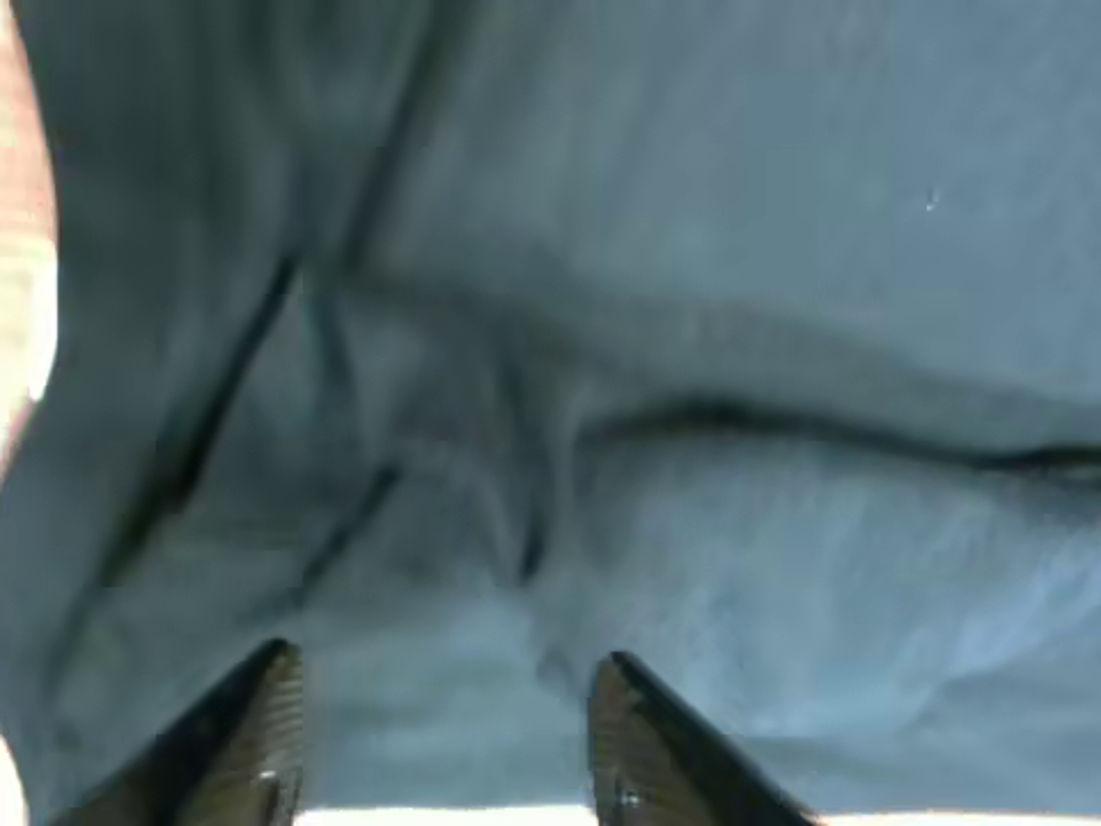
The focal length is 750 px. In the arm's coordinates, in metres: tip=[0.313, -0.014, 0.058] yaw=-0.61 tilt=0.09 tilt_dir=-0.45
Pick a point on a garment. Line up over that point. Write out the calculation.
Garment: at (620, 331)
Going straight down, the gripper lands at: (422, 449)
Offset right in the image ≈ 0.040 m
Offset up in the image ≈ 0.023 m
Image right, in the arm's axes = (cos(yaw), sin(yaw)) = (cos(-0.61), sin(-0.61)) = (0.820, -0.573)
Image up, in the arm's axes = (-sin(yaw), cos(yaw)) = (0.573, 0.820)
Move = offset right × image right + offset up × image up = 0.040 × (0.820, -0.573) + 0.023 × (0.573, 0.820) = (0.046, -0.004) m
Goal = tip + move = (0.313, -0.014) + (0.046, -0.004) = (0.359, -0.018) m
Length of the move = √(0.046² + (-0.004)²) = 0.046 m
Already lined up (within 0.02 m)? 0.046 ≥ 0.02, so no
